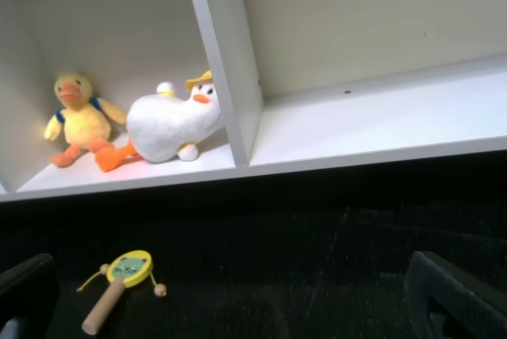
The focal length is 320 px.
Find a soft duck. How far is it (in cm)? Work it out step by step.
Position in the image: (171, 123)
Edge pixels: (148, 96), (164, 160)
Apparent size = sqrt((164 - 148)**2 + (160 - 96)**2) = 66 px
Physical size ~ 7.3 cm
Depth = focal length * physical size / apparent size = 320 * 7.3 / 66 = 35.4 cm
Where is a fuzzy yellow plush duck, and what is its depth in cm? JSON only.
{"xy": [81, 117], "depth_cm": 45.4}
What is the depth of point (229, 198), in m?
0.436
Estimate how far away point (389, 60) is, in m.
0.426
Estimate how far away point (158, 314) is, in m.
0.301
